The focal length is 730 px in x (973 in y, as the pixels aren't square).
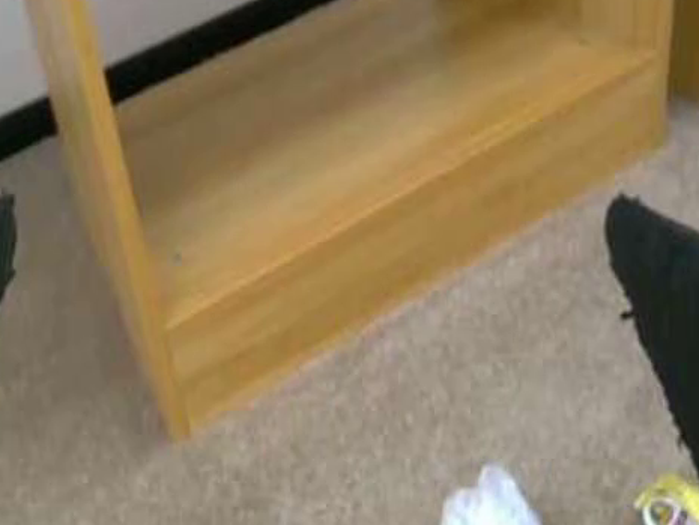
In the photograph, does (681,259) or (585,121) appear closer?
(681,259)

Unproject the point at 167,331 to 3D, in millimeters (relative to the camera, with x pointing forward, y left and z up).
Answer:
(546, 138, -39)

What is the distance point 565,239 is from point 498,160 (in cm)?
8.4

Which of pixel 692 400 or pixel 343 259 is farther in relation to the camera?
pixel 343 259

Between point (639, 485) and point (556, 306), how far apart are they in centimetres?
14.3

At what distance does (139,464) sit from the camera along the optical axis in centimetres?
55.8

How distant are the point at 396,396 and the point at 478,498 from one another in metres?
0.10

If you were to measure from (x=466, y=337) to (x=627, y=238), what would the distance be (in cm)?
48.9

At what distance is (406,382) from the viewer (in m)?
0.58

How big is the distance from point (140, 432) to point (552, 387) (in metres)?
0.32

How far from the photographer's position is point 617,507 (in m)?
0.50

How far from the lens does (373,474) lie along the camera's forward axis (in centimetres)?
53.2

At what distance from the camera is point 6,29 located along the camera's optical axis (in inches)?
38.34

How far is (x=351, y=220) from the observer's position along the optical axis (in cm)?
59.2

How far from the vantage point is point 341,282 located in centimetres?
61.2

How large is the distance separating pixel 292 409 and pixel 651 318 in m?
0.47

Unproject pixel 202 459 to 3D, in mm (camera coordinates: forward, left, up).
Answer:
(554, 113, -112)

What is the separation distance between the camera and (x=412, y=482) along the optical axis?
0.53 meters

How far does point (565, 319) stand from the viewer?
23.99 inches

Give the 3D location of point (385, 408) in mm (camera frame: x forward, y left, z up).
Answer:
(569, -26, -83)

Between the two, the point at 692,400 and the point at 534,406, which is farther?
the point at 534,406
